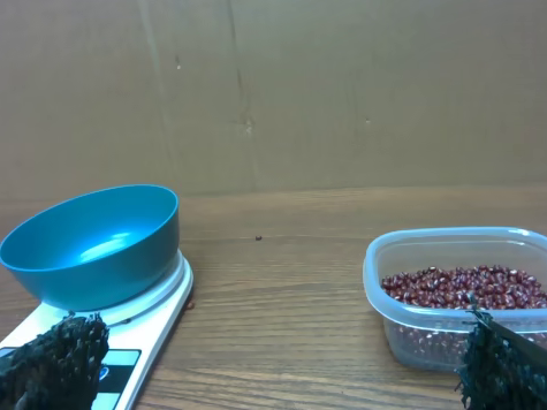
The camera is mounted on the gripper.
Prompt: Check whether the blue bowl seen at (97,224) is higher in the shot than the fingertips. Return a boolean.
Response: true

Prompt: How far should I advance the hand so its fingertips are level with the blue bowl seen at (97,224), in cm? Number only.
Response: 31.7

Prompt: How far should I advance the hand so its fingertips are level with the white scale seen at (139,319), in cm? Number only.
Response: 19.8

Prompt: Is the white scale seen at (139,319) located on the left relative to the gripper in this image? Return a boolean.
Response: true

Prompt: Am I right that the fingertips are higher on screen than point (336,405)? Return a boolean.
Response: true

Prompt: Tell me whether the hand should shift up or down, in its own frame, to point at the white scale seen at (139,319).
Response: down

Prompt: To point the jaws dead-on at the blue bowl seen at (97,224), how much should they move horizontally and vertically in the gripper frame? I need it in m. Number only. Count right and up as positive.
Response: -0.230, -0.137

